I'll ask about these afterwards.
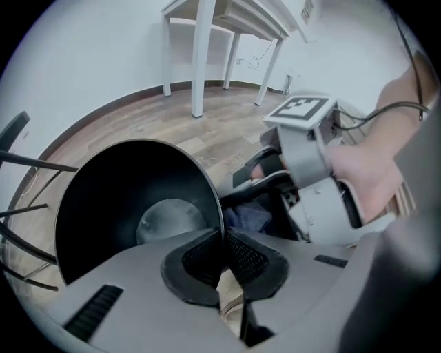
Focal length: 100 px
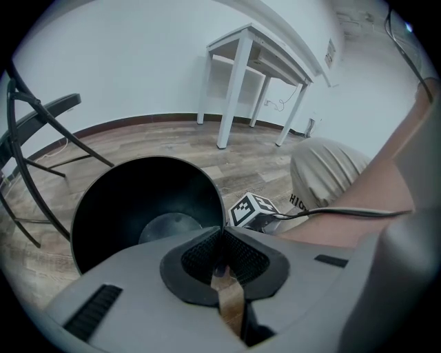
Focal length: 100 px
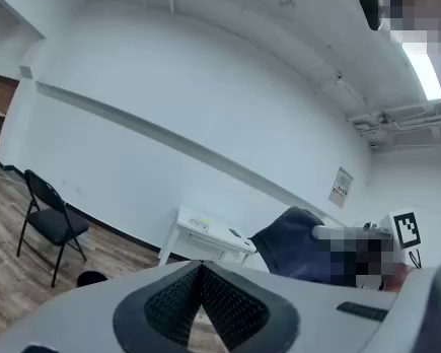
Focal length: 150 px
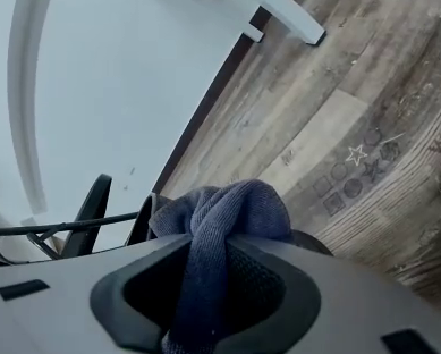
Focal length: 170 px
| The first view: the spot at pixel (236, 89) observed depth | 1.133 m. |
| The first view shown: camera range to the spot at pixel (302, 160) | 0.076 m. |
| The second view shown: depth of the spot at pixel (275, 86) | 1.076 m. |
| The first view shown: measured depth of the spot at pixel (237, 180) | 0.123 m. |
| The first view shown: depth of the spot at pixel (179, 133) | 0.504 m. |
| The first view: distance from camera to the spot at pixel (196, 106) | 0.538 m. |
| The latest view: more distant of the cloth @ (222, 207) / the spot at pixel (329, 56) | The spot at pixel (329, 56). |
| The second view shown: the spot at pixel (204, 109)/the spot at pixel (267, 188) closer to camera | The spot at pixel (267, 188). |
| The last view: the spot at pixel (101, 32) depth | 0.646 m. |
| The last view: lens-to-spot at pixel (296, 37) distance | 0.451 m. |
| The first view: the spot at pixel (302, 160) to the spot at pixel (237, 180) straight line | 0.070 m. |
